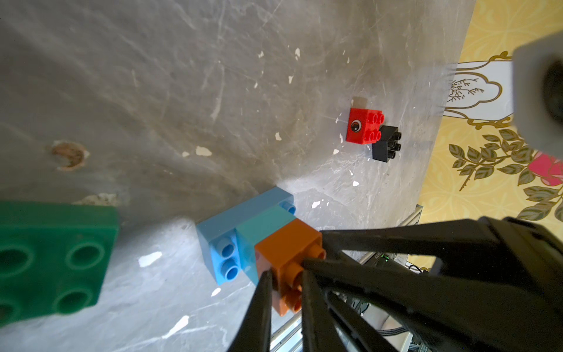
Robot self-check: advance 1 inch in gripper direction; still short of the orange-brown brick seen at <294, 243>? no
